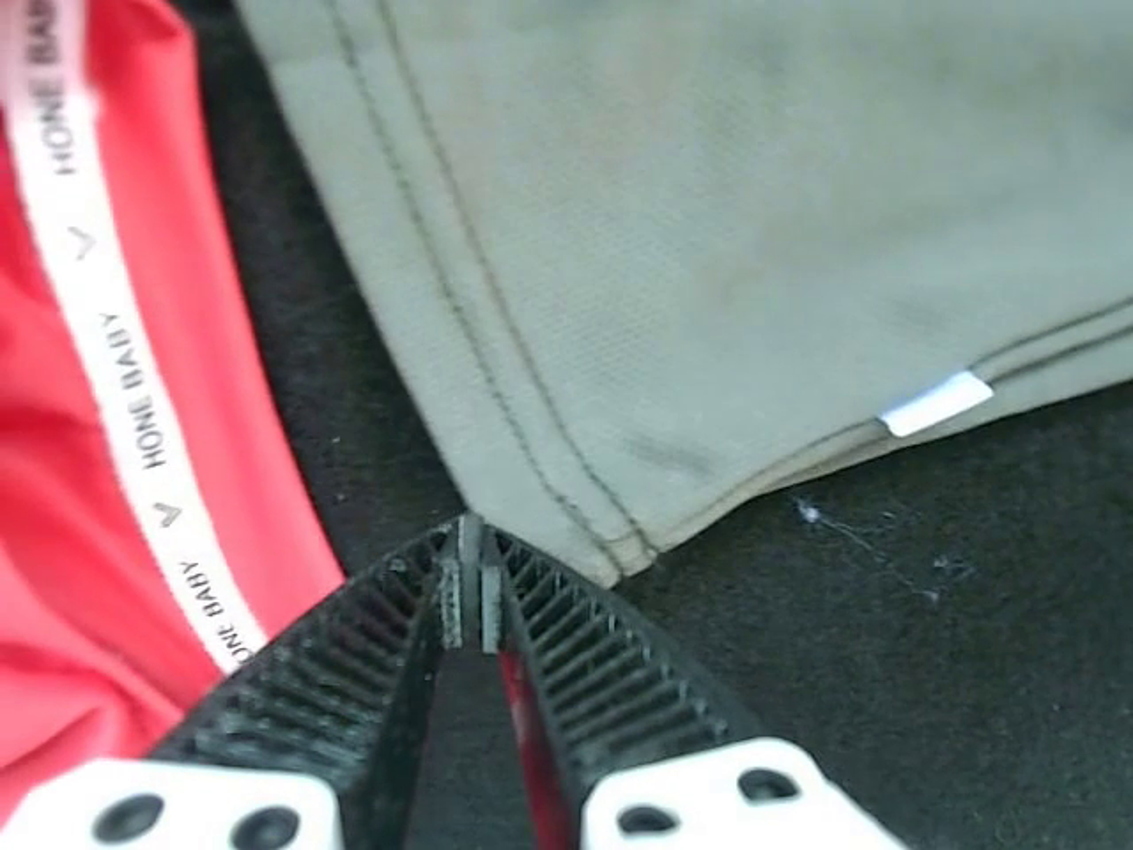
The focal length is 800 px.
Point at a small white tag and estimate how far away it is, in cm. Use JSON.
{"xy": [953, 397], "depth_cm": 14.2}
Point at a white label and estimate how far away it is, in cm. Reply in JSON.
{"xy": [144, 425], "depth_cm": 13.5}
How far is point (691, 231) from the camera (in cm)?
13.9
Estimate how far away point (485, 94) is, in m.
0.126
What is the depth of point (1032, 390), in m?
0.138
